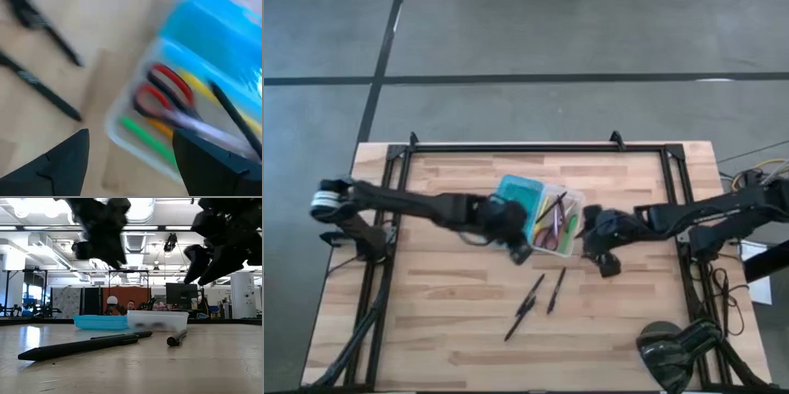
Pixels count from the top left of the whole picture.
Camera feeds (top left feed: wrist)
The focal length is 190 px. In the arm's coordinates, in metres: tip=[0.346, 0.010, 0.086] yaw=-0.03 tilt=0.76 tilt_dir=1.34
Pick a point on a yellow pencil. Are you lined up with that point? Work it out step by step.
Yellow pencil: at (198, 89)
Spot straight below the gripper: (109, 159)
Error right in the picture ~ 0.108 m
Error up in the picture ~ 0.086 m
Picture right, in the arm's axes = (cos(yaw), sin(yaw)) = (cos(-0.03), sin(-0.03)) = (1.000, -0.030)
Picture up, in the arm's axes = (-sin(yaw), cos(yaw)) = (0.030, 1.000)
Move = error right * picture right + error up * picture up = 0.108 * (1.000, -0.030) + 0.086 * (0.030, 1.000) = (0.111, 0.083) m
New position = tip + move = (0.346, 0.010) + (0.111, 0.083) = (0.457, 0.093) m
Length of the move = sqrt(0.111**2 + 0.083**2) = 0.139 m
Lined up (within 0.02 m)? 0.139 >= 0.02, so no
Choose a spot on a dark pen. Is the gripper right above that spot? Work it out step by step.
Dark pen: at (237, 119)
Spot straight below the gripper: (109, 159)
Error right in the picture ~ 0.146 m
Error up in the picture ~ 0.047 m
Picture right, in the arm's axes = (cos(yaw), sin(yaw)) = (cos(-0.03), sin(-0.03)) = (1.000, -0.030)
Picture up, in the arm's axes = (-sin(yaw), cos(yaw)) = (0.030, 1.000)
Move = error right * picture right + error up * picture up = 0.146 * (1.000, -0.030) + 0.047 * (0.030, 1.000) = (0.147, 0.043) m
New position = tip + move = (0.346, 0.010) + (0.147, 0.043) = (0.493, 0.053) m
Length of the move = sqrt(0.147**2 + 0.043**2) = 0.153 m
Lined up (within 0.02 m)? 0.153 >= 0.02, so no
